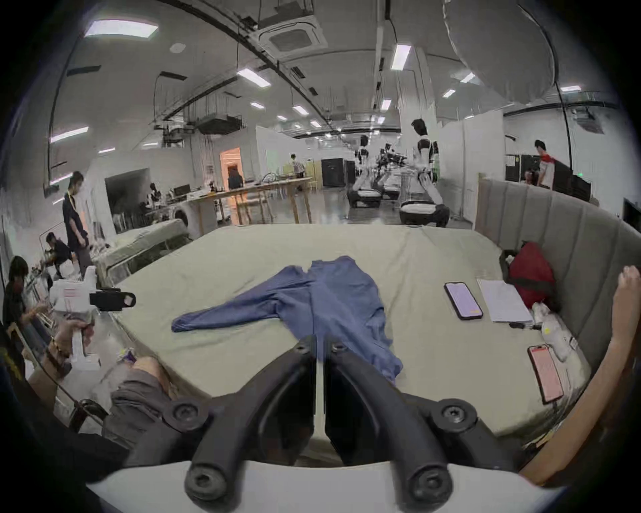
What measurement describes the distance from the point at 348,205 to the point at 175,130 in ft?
22.85

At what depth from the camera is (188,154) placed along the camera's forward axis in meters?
5.89

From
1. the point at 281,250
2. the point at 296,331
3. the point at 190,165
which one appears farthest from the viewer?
the point at 190,165

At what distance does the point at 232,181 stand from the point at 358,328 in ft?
9.59

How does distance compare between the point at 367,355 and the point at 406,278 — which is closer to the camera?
the point at 367,355

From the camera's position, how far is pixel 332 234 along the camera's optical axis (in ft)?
3.51

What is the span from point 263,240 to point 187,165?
798.4cm

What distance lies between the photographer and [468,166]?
7.313 feet

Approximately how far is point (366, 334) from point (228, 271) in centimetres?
60.9

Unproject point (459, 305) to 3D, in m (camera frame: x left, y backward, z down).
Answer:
(-0.384, -0.423, 0.134)

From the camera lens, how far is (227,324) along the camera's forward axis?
1.431 ft

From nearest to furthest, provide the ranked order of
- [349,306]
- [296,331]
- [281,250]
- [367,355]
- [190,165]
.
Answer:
[367,355] < [296,331] < [349,306] < [281,250] < [190,165]

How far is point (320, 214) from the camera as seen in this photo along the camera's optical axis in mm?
3699

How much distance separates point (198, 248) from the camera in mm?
1071

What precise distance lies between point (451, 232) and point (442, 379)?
3.172 feet

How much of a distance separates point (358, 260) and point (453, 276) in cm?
37.0

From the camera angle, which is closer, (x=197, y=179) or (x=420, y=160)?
(x=420, y=160)

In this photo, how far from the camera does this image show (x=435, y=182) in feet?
7.14

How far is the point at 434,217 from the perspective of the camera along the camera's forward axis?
2.18 m

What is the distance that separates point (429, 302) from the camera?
0.47 m

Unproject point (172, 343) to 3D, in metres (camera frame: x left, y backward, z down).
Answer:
(0.397, -0.368, 0.231)

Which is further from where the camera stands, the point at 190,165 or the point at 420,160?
the point at 190,165

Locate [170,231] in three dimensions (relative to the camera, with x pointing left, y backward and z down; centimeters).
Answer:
(172.3, -171.5, -29.2)
